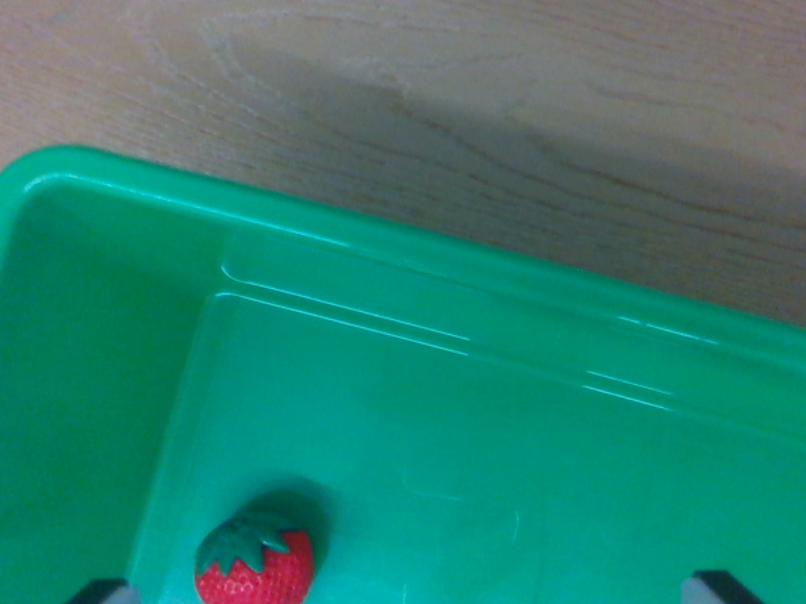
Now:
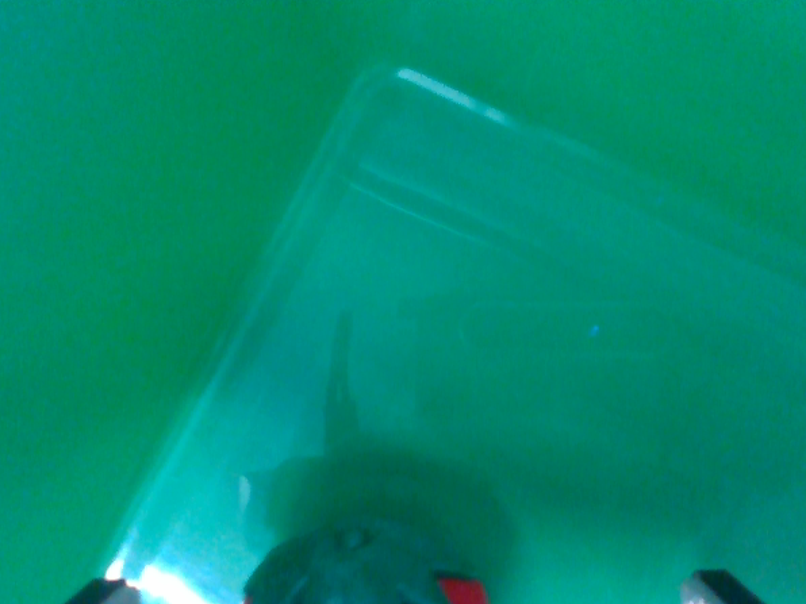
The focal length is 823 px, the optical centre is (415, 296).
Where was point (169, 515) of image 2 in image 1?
[157, 536]
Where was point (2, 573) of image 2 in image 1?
[83, 576]
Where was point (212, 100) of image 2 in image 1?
[134, 348]
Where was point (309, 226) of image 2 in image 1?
[197, 378]
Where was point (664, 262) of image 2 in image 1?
[372, 359]
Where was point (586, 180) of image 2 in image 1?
[327, 327]
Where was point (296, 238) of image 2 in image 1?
[192, 385]
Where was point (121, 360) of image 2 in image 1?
[117, 467]
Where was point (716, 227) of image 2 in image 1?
[392, 337]
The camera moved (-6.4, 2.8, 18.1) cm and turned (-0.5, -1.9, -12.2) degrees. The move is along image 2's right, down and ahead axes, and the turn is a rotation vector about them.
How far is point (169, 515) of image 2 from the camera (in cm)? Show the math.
Match in image 1: (157, 536)
Lens distortion: small
Without the rotation = (157, 536) rotated by (0.5, 1.9, 12.2) degrees = (144, 470)
Shift in y = 470 − 515 = -45 px
Pixels from centre = 470 − 296 = 174 px
Depth = (focal length × move down − pixels from centre × move ahead) / shift = (823 × 2.8 − 174 × 18.1) / (-45) = (2304.4 − 3149.4) / (-45) = -845 / (-45) = 18.8 cm
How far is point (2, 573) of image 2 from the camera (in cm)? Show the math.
Match in image 1: (83, 576)
Lens distortion: small
Without the rotation = (83, 576) rotated by (0.5, 1.9, 12.2) degrees = (65, 492)
Shift in y = 492 − 573 = -81 px
Pixels from centre = 492 − 296 = 196 px
Depth = (focal length × move down − pixels from centre × move ahead) / shift = (823 × 2.8 − 196 × 18.1) / (-81) = (2304.4 − 3547.6) / (-81) = -1243.2 / (-81) = 15.3 cm
